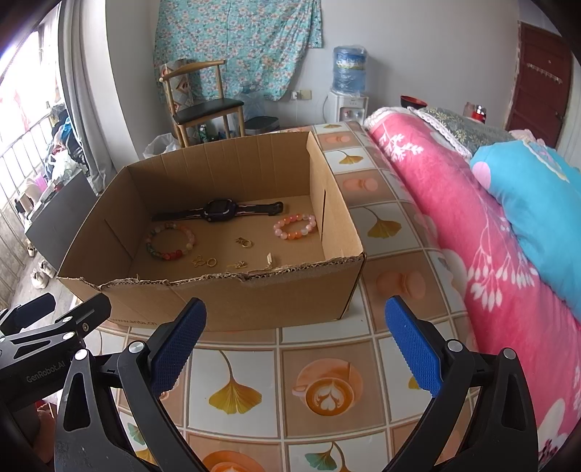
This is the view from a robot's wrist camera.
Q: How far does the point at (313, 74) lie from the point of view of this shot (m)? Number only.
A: 1.411
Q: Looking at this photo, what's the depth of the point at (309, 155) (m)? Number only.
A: 0.292
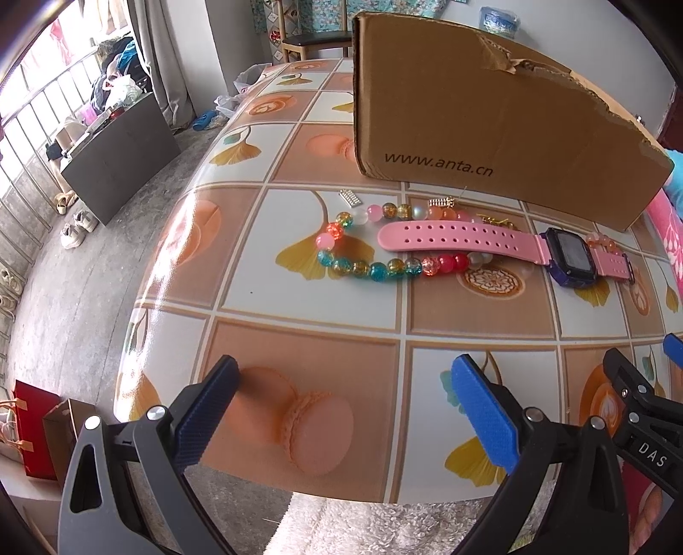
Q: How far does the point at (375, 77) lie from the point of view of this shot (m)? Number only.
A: 0.107
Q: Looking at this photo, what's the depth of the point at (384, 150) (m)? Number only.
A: 0.153
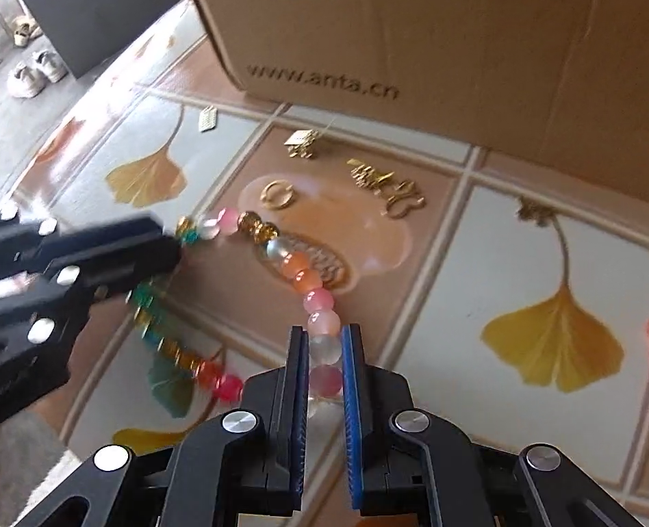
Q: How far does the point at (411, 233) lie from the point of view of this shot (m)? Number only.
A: 0.159
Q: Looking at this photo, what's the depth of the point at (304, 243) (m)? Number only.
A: 0.166
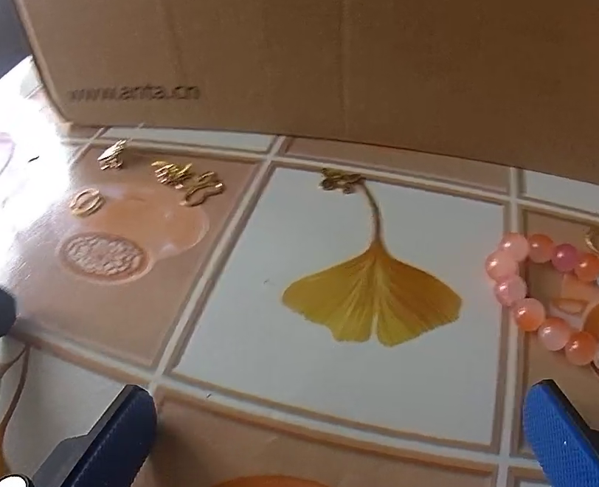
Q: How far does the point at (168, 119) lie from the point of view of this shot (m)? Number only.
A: 0.194
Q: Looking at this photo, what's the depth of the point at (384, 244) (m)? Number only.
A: 0.141
